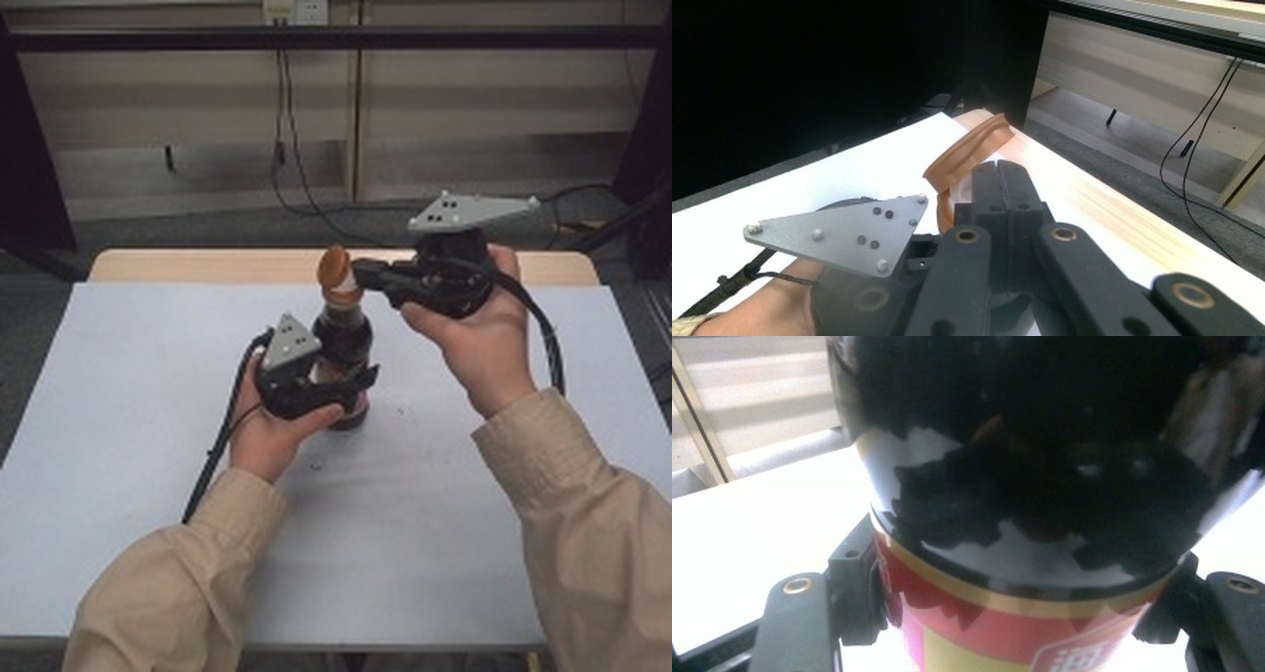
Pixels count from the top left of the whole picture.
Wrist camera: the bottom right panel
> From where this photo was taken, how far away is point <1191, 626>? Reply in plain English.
Its depth is about 2.7 inches.
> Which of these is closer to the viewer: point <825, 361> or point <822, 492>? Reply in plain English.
Point <822, 492> is the nearer one.
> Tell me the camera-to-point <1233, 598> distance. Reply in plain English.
Somewhere near 2.4 inches.
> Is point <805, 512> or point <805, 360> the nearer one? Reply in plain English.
Looks like point <805, 512>.
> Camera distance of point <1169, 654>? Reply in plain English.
About 6.7 inches from the camera.
